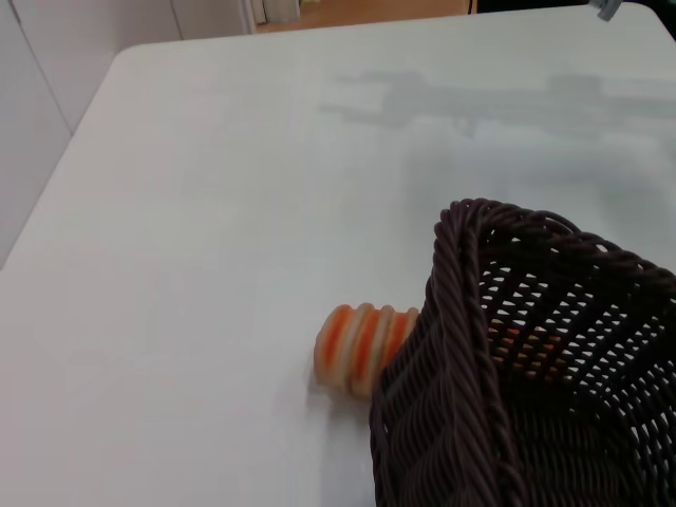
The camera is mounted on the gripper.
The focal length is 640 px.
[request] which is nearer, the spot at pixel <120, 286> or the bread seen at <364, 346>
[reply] The closer one is the bread seen at <364, 346>.
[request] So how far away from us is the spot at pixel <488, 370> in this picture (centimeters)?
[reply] Depth: 22.8cm.
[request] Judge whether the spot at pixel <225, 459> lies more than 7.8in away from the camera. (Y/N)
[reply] Y.
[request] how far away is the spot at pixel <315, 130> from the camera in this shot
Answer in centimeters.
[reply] That's 58.2cm.
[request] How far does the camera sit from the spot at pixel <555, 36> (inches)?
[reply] 25.3in or so.
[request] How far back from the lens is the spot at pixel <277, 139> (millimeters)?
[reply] That's 579mm.
